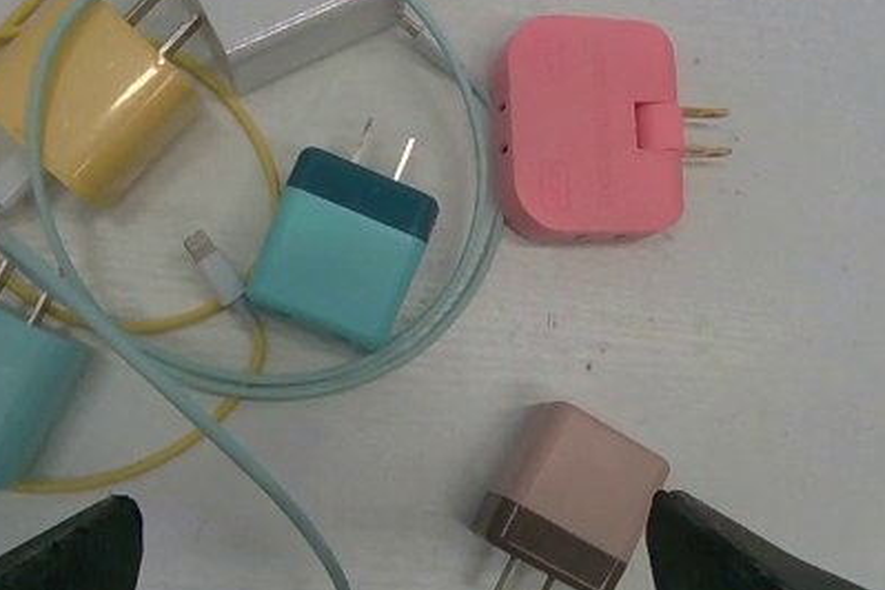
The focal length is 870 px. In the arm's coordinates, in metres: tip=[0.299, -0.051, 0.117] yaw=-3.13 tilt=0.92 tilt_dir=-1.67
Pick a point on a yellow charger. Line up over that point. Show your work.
Yellow charger: at (123, 100)
Where the gripper would land: (358, 472)
Offset right in the image ~ -0.063 m
Offset up in the image ~ 0.096 m
Image right, in the arm's axes = (cos(yaw), sin(yaw)) = (cos(-3.13), sin(-3.13)) = (-1.000, -0.012)
Image up, in the arm's axes = (-sin(yaw), cos(yaw)) = (0.012, -1.000)
Move = offset right * image right + offset up * image up = -0.063 * (-1.000, -0.012) + 0.096 * (0.012, -1.000) = (0.064, -0.095) m
Target = tip + move = (0.299, -0.051) + (0.064, -0.095) = (0.363, -0.146) m
Length of the move = sqrt(0.064**2 + (-0.095)**2) = 0.115 m
Already lined up (within 0.02 m)? 0.115 >= 0.02, so no
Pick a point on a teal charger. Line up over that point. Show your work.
Teal charger: at (349, 236)
Where the gripper would land: (358, 472)
Offset right in the image ~ -0.005 m
Offset up in the image ~ 0.063 m
Image right, in the arm's axes = (cos(yaw), sin(yaw)) = (cos(-3.13), sin(-3.13)) = (-1.000, -0.012)
Image up, in the arm's axes = (-sin(yaw), cos(yaw)) = (0.012, -1.000)
Move = offset right * image right + offset up * image up = -0.005 * (-1.000, -0.012) + 0.063 * (0.012, -1.000) = (0.006, -0.063) m
Target = tip + move = (0.299, -0.051) + (0.006, -0.063) = (0.305, -0.114) m
Length of the move = sqrt(0.006**2 + (-0.063)**2) = 0.063 m
Already lined up (within 0.02 m)? 0.063 >= 0.02, so no
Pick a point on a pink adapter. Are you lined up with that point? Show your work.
Pink adapter: at (591, 118)
Where the gripper would land: (358, 472)
Offset right in the image ~ 0.065 m
Offset up in the image ~ 0.103 m
Image right, in the arm's axes = (cos(yaw), sin(yaw)) = (cos(-3.13), sin(-3.13)) = (-1.000, -0.012)
Image up, in the arm's axes = (-sin(yaw), cos(yaw)) = (0.012, -1.000)
Move = offset right * image right + offset up * image up = 0.065 * (-1.000, -0.012) + 0.103 * (0.012, -1.000) = (-0.064, -0.104) m
Target = tip + move = (0.299, -0.051) + (-0.064, -0.104) = (0.235, -0.155) m
Length of the move = sqrt((-0.064)**2 + (-0.104)**2) = 0.122 m
Lined up (within 0.02 m)? 0.122 >= 0.02, so no
